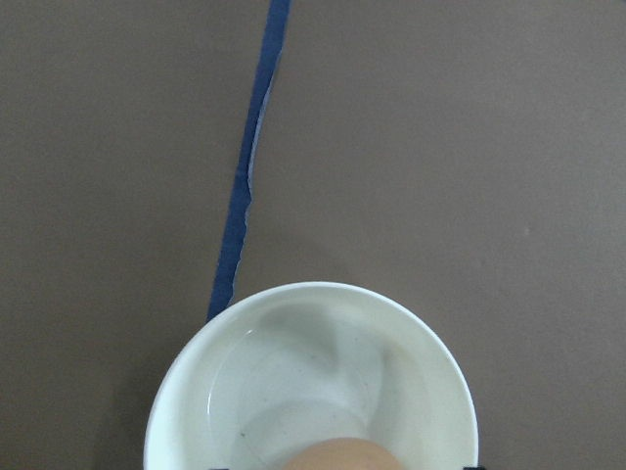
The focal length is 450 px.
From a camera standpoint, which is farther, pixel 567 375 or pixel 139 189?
pixel 567 375

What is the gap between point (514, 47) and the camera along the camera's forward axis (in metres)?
0.229

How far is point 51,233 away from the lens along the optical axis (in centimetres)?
20.1

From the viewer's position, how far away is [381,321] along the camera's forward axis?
20.3 centimetres

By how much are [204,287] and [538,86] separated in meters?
0.193

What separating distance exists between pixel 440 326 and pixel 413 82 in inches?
4.70

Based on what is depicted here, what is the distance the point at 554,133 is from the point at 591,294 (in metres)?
0.084

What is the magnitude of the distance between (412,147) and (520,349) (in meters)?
0.113

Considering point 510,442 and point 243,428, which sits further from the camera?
point 510,442

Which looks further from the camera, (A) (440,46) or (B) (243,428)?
(A) (440,46)

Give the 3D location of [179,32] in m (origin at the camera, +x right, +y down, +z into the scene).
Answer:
(-0.062, -0.095, 0.210)

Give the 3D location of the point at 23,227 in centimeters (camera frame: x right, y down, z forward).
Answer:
(-12.8, -0.4, 20.0)

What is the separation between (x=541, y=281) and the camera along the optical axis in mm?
228

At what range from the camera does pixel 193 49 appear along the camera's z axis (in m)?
0.210

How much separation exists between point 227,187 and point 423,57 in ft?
0.377

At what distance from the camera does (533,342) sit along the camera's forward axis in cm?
22.6

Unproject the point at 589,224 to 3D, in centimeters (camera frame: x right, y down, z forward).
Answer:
(14.1, -0.7, 23.2)

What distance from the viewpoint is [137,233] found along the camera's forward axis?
0.206m

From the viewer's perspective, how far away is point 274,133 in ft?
0.702

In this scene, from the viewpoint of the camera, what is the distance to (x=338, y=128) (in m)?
0.218

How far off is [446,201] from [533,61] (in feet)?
0.281
